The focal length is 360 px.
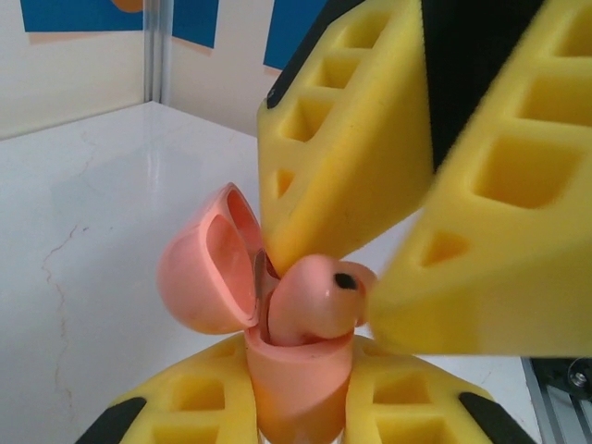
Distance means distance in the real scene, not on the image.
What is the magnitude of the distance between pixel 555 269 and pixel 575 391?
422mm

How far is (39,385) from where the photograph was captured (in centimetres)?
24.7

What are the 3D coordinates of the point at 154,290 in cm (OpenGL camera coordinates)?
(-13.4, -6.7, -34.0)

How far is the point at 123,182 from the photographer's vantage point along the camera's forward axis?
482 mm

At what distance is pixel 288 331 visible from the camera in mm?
63

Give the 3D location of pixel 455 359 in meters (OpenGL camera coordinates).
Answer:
(0.157, -0.138, -0.357)

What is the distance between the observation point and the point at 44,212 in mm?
396

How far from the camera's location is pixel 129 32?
68.9 centimetres

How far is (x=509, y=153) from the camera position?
4.9 centimetres

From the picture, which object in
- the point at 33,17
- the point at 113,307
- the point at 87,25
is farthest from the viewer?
the point at 87,25

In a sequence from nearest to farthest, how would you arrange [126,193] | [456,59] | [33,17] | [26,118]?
[456,59], [126,193], [33,17], [26,118]

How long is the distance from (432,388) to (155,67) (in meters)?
0.848

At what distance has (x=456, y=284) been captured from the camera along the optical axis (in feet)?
0.147

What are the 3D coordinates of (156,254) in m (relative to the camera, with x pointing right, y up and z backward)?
(-0.148, -0.037, -0.382)

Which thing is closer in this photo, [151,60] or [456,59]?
[456,59]

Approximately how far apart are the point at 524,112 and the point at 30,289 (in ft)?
1.231

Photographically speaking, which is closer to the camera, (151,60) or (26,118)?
(26,118)

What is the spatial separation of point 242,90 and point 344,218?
2.420 ft

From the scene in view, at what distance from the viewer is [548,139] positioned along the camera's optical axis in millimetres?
46

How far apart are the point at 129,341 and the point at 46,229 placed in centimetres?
17.3

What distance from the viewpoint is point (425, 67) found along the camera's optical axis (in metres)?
0.080

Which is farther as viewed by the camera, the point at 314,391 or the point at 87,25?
the point at 87,25

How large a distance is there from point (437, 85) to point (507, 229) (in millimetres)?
54
